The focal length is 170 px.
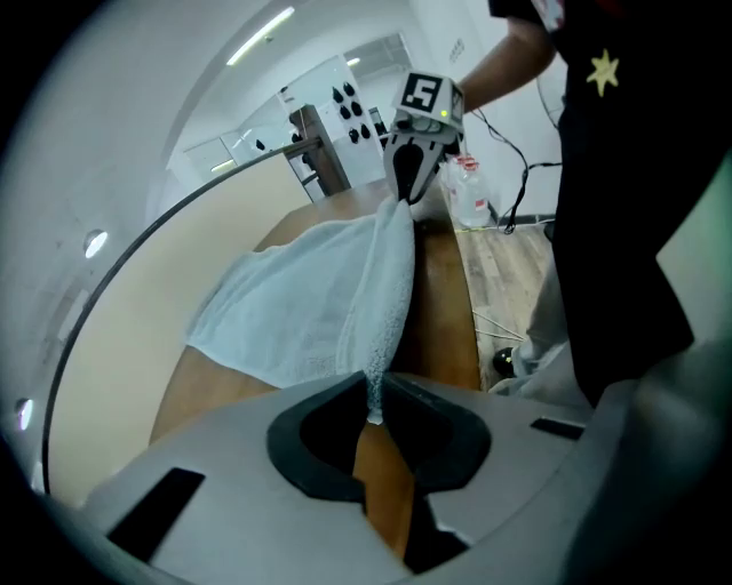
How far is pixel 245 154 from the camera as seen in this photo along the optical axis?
8.213 feet

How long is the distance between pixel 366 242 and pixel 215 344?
32.6 centimetres

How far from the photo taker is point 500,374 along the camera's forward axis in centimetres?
58.7

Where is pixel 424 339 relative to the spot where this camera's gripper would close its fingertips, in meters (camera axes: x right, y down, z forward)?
(0.041, -0.010, 0.033)

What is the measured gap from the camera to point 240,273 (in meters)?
0.387

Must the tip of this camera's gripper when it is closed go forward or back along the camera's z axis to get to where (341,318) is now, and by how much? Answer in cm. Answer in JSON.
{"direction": "forward", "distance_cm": 7.6}

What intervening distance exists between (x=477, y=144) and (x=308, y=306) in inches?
76.45

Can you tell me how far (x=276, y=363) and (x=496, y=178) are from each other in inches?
65.80

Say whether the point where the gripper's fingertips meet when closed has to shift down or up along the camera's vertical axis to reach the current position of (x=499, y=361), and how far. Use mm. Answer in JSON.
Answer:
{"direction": "down", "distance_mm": 249}

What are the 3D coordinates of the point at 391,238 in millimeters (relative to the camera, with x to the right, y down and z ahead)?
(26, -60, 191)

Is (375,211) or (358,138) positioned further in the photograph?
(358,138)

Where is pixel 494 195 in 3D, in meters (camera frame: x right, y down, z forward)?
(1.017, -0.768, 1.108)

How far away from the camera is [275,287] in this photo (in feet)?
0.930

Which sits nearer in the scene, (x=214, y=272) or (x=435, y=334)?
(x=435, y=334)

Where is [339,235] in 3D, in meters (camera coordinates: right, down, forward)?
(-0.056, -0.102, 0.310)

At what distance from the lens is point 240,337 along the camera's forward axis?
23.1cm

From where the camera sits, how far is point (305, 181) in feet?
2.979

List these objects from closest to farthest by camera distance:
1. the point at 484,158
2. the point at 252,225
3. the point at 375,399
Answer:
1. the point at 375,399
2. the point at 252,225
3. the point at 484,158

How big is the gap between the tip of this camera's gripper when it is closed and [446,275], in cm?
12.4

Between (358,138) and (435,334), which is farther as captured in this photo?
(358,138)

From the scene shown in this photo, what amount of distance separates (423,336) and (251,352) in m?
0.225

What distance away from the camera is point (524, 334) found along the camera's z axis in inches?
25.32

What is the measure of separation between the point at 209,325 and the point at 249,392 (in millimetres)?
242

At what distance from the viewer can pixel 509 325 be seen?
0.702m

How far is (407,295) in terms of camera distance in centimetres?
14.2

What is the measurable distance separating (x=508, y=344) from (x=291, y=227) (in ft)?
3.322

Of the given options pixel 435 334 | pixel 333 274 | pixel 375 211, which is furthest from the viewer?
pixel 375 211
